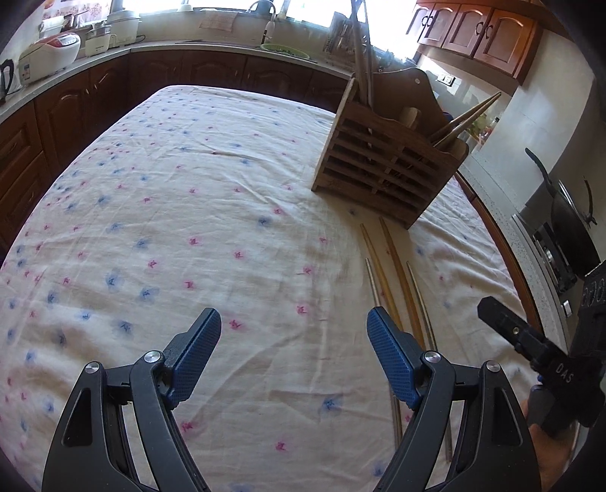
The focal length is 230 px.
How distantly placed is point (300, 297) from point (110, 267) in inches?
5.96

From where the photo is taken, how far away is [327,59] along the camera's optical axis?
1.180 metres

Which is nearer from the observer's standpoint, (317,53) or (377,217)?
(377,217)

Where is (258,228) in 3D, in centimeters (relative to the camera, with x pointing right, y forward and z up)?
(-3.0, 20.6, 1.8)

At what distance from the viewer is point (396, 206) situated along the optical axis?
0.852 ft

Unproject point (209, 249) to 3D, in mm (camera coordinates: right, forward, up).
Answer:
(-65, 177, -1)

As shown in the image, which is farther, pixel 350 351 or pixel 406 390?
pixel 350 351

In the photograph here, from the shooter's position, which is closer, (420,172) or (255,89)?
(420,172)

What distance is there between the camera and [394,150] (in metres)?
0.209

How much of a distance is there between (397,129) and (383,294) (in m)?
0.160

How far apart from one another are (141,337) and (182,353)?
75 mm

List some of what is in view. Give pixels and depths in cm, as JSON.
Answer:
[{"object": "white floral tablecloth", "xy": [197, 212], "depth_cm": 19.7}, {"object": "slatted brown wooden utensil holder", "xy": [386, 166], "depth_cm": 22.5}]

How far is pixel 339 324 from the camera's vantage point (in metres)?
0.170

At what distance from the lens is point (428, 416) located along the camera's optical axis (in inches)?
1.73

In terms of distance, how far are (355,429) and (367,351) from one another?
0.062m

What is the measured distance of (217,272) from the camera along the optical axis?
6.62 inches

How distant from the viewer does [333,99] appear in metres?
1.081

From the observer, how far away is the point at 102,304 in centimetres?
12.2
